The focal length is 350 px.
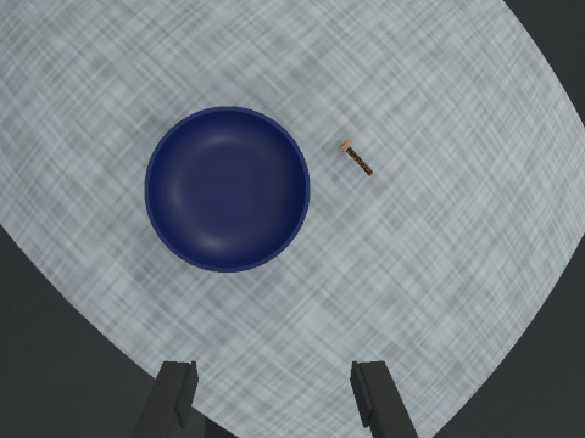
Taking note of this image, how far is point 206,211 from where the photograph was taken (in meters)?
0.234

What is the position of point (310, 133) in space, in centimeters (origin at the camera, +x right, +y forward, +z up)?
(1.3, 24.7, 6.3)

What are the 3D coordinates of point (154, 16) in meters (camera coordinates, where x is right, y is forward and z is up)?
(-0.105, 0.219, 0.156)

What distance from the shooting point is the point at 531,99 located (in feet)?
0.937

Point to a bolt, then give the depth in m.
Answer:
(355, 156), 0.247 m

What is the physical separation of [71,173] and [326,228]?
0.196 meters

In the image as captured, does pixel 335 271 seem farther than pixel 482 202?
No

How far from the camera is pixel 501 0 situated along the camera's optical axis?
0.273 metres

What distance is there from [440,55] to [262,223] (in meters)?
0.213

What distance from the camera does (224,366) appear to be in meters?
0.249

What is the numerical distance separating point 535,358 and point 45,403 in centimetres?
198.9

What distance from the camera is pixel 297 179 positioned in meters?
0.228

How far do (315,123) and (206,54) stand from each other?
0.316 ft

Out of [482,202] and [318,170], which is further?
[482,202]

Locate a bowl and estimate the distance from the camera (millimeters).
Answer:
(227,189), 236 millimeters

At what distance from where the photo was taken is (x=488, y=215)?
0.282m

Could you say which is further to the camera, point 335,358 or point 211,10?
point 335,358

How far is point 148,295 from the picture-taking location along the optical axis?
0.770ft

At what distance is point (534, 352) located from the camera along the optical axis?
1206mm
